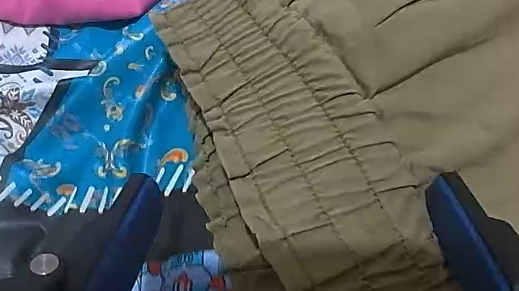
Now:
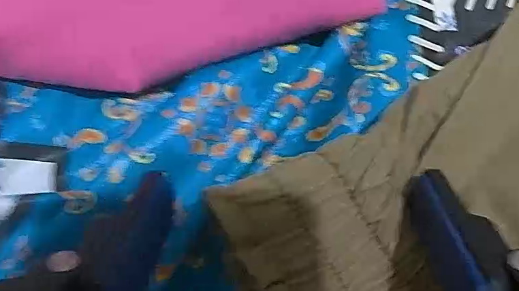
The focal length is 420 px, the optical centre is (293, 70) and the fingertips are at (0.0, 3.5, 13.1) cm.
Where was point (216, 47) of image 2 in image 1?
out of view
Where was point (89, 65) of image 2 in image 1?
[108, 3]
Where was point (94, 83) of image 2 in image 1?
[112, 13]
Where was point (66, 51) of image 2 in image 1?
out of view
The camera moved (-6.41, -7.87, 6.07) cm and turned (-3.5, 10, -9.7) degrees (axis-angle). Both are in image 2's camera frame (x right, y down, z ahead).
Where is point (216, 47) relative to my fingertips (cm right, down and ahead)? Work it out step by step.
Match in image 1: out of view, so can't triangulate
Depth ~ 16.4 cm
Right of the camera = (x - centre x) * depth / focal length = (216 - 293) * 16.4 / 420 = -3.0 cm
Down from the camera = (y - centre y) * depth / focal length = (47 - 70) * 16.4 / 420 = -0.9 cm
From the fingertips = (right, down, depth) - fingertips = (-3.0, -0.9, 16.4) - (0.0, 3.5, 13.1) = (-3.0, -4.4, 3.3) cm
Between the fingers? no
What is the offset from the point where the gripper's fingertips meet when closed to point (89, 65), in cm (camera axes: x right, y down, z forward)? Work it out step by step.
Match in image 1: (108, 3)
Lens distortion: too large to triangulate
Depth ~ 16.2 cm
Right of the camera ~ -8.6 cm
Down from the camera ~ -0.2 cm
From the fingertips = (right, down, depth) - fingertips = (-8.6, -0.2, 16.2) - (0.0, 3.5, 13.1) = (-8.6, -3.7, 3.1) cm
Between the fingers? no
